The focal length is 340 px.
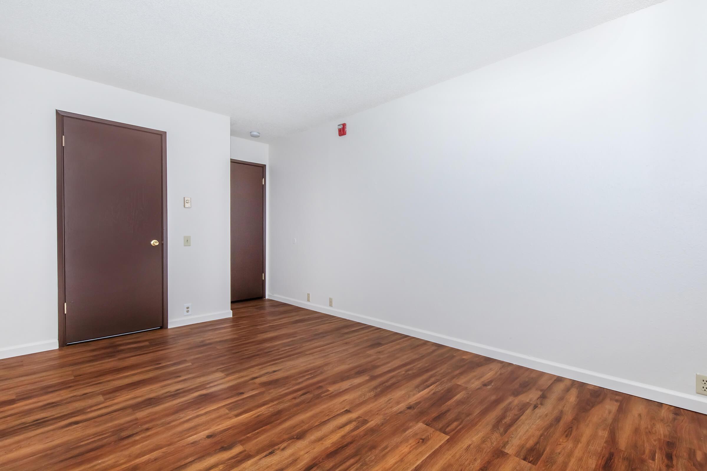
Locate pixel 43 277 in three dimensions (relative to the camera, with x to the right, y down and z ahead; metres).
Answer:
(-3.06, 0.41, 3.38)

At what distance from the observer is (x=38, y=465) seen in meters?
1.73

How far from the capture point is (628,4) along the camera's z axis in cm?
239

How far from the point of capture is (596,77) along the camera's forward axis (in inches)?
106

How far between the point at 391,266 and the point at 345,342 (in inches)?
42.2

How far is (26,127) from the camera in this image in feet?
10.7

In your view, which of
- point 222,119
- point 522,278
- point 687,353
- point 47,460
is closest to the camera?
point 47,460

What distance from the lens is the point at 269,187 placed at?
600 centimetres

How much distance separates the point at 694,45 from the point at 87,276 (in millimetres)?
5558

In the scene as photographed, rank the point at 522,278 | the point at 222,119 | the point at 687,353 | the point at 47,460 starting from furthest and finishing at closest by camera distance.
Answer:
the point at 222,119 → the point at 522,278 → the point at 687,353 → the point at 47,460

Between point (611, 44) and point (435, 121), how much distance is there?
1.56 meters

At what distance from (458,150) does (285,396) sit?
279cm

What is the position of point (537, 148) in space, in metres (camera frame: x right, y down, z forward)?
(1.62, -0.76, 3.01)

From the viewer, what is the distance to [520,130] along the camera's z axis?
10.2 feet

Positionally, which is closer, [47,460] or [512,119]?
[47,460]

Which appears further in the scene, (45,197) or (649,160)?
(45,197)

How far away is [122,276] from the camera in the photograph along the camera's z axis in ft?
12.6

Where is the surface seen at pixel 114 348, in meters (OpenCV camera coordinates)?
(-2.42, 1.14, 3.46)

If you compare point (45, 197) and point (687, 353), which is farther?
point (45, 197)

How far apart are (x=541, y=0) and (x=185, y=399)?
3.73 meters

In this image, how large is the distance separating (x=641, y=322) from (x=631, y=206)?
2.80 ft

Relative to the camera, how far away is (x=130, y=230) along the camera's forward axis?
3.90 meters

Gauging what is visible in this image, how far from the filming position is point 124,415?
2215 millimetres
